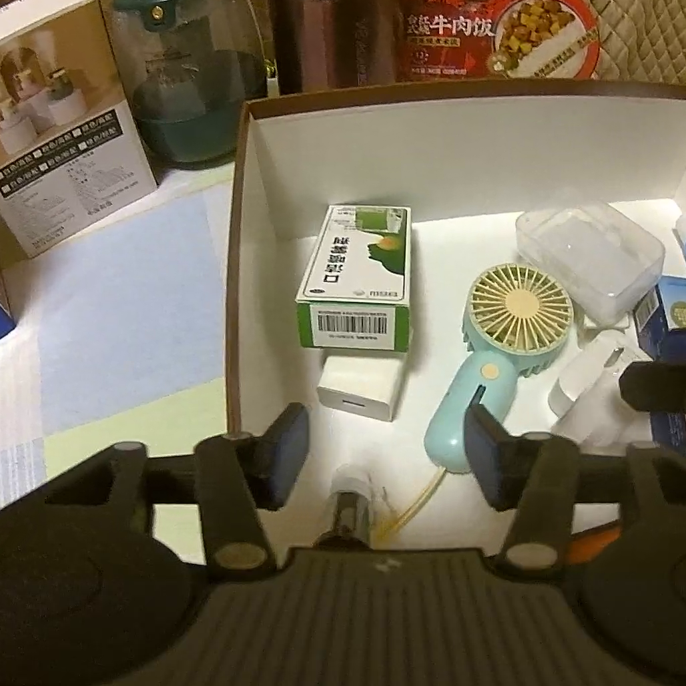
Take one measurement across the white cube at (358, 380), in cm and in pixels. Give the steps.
Real size ≈ 4.3 cm
Edge pixels: (321, 373), (401, 388)
Apparent size = √((401 − 321)² + (388 − 373)²) = 81 px
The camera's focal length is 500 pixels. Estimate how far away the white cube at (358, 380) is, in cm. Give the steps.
Depth = focal length × real size ÷ apparent size = 500 × 4.3 ÷ 81 = 26.5 cm
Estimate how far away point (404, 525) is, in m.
0.23
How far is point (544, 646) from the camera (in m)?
0.04
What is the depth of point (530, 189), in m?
0.35
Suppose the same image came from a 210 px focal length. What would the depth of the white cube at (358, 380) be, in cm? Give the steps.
Depth = focal length × real size ÷ apparent size = 210 × 4.3 ÷ 81 = 11.1 cm
